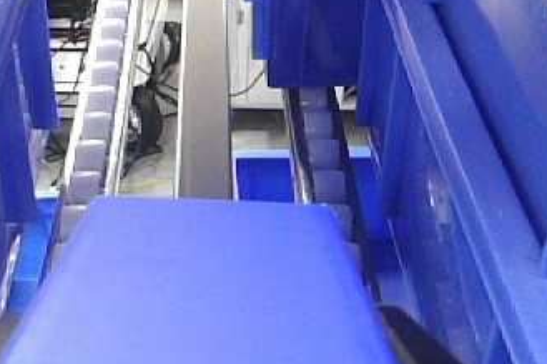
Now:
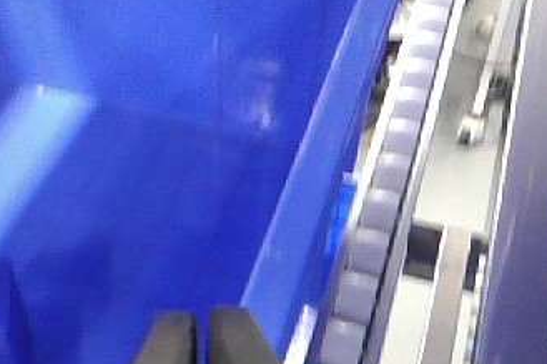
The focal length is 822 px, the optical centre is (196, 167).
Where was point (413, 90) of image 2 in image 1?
[107, 65]
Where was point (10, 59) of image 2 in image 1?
out of view
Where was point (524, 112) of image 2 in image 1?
[194, 55]
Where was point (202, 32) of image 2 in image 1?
out of view
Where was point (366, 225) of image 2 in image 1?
[81, 170]
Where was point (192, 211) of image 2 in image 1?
out of view
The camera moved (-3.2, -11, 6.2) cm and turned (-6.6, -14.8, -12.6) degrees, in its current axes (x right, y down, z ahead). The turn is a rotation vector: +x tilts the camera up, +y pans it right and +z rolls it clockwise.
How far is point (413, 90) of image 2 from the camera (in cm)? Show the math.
Match in image 1: (107, 65)
Lens distortion: small
Corrected for the turn = (107, 65) rotated by (6.6, 14.8, 12.6) degrees = (356, -28)
Parallax in y = -28 - 90 = -118 px
Pixels from centre = -28 - 167 = -195 px
Depth = (focal length * move down - pixels from centre * move ahead) / parallax = (822 * (-11) - (-195) * 6.2) / (-118) = (-9042 - (-1209)) / (-118) = -7833 / (-118) = 66.4 cm
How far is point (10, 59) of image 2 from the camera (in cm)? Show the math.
Match in image 1: out of view, so can't triangulate
Depth ~ 61.7 cm
